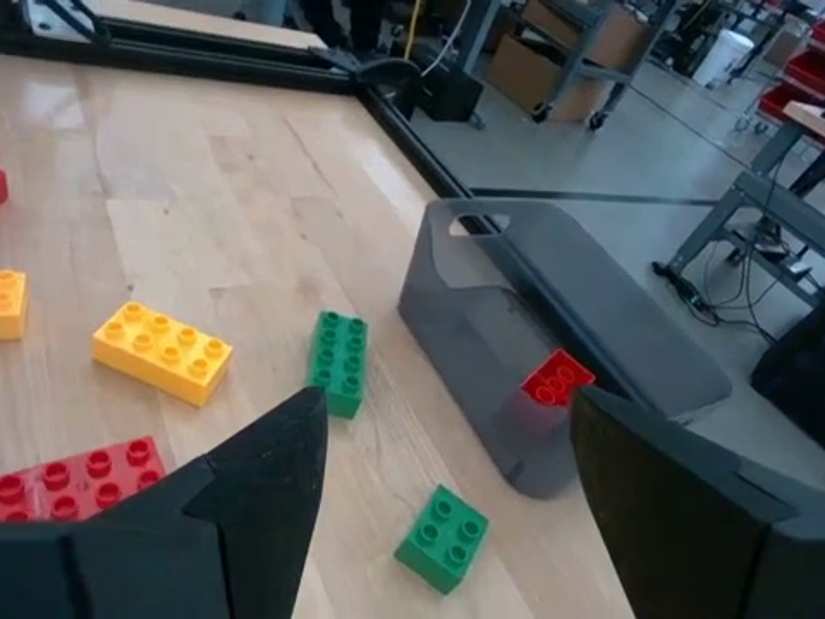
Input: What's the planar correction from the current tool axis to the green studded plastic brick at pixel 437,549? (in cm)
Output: The gripper should go 1.0 centimetres right and 14.0 centimetres down.
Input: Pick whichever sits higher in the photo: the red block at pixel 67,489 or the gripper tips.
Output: In the photo, the gripper tips appear higher than the red block at pixel 67,489.
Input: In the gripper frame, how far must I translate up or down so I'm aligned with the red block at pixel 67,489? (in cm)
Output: In the gripper frame, the vertical correction needed to align with the red block at pixel 67,489 is 9.1 centimetres down.
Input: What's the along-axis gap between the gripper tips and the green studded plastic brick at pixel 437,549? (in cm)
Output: Around 11.0 centimetres forward.
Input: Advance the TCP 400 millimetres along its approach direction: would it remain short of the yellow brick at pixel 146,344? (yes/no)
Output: No
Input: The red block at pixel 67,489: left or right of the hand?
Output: Hmm, left.
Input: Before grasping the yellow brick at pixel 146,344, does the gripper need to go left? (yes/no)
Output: Yes
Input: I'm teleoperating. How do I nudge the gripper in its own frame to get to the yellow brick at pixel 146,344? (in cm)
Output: In the end effector's own frame, reaching the yellow brick at pixel 146,344 takes a move of 13.7 centimetres left, 5.9 centimetres down and 16.4 centimetres forward.
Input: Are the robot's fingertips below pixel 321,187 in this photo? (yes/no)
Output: Yes.
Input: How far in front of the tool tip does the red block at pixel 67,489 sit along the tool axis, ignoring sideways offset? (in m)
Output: Something like 0.090 metres.
